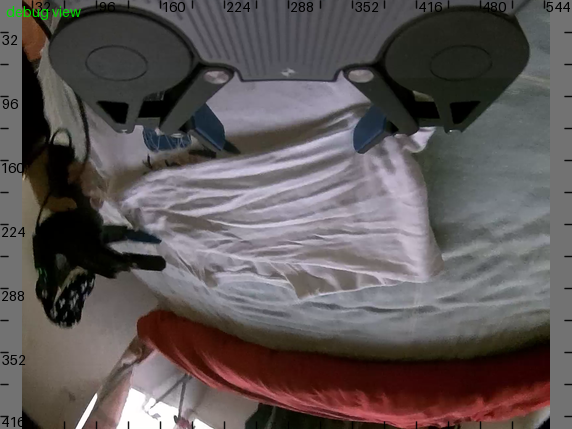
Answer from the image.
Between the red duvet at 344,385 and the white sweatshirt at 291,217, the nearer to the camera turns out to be the white sweatshirt.
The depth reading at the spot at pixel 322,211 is 19.3 centimetres.
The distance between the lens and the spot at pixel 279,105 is 14.8 centimetres.
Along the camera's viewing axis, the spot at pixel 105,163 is 27.7 centimetres out.
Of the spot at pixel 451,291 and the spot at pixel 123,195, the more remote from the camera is the spot at pixel 123,195.
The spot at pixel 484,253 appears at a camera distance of 16.3 centimetres.
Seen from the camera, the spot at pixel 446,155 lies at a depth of 13.1 centimetres.
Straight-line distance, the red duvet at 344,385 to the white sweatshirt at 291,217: 36.4 centimetres.
